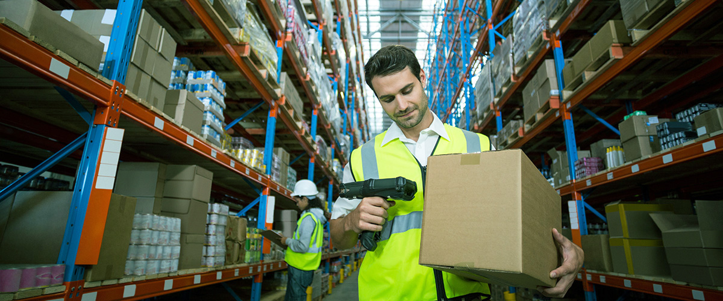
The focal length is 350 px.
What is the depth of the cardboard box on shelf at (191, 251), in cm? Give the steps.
Endpoints: (191, 233), (191, 268)
Actual size ≈ 27.6 cm
Size in pixels = 268 - 233 = 35 px
Distance from the camera = focal length * actual size / size in pixels = 350 * 27.6 / 35 = 276.0 cm
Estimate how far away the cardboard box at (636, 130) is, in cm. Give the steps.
Endpoints: (619, 130), (659, 121)
Actual size ≈ 37.6 cm
Size in pixels = sqrt((659 - 619)^2 + (130 - 121)^2) = 41 px
Distance from the camera = focal length * actual size / size in pixels = 350 * 37.6 / 41 = 321.0 cm
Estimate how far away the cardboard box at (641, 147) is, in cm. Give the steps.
Endpoints: (623, 151), (659, 141)
Actual size ≈ 33.4 cm
Size in pixels = sqrt((659 - 623)^2 + (151 - 141)^2) = 37 px
Distance from the camera = focal length * actual size / size in pixels = 350 * 33.4 / 37 = 315.9 cm
